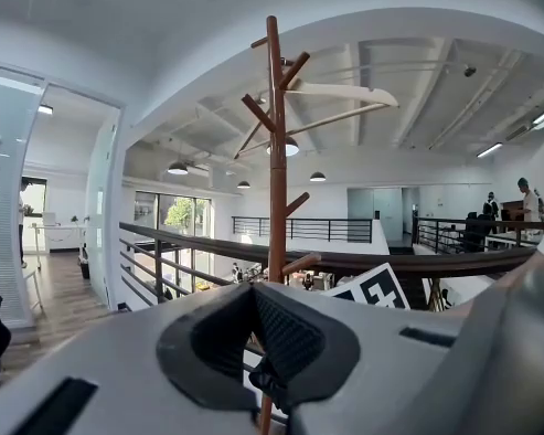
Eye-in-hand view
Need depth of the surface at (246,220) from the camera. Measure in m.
6.550
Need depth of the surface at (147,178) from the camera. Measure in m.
3.665
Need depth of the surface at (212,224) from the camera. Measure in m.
6.066
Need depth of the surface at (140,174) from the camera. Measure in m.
3.499
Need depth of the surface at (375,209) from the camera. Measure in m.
5.528
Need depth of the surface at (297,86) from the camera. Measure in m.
0.299
